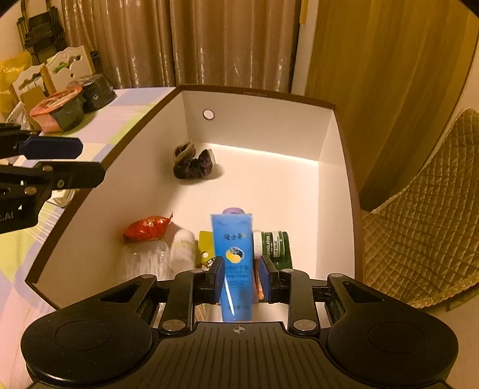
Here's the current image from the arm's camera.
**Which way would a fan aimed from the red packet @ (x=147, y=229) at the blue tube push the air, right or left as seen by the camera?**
right

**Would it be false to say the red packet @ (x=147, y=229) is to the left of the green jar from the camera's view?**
no

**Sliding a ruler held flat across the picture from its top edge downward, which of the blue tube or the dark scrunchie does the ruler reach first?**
the dark scrunchie

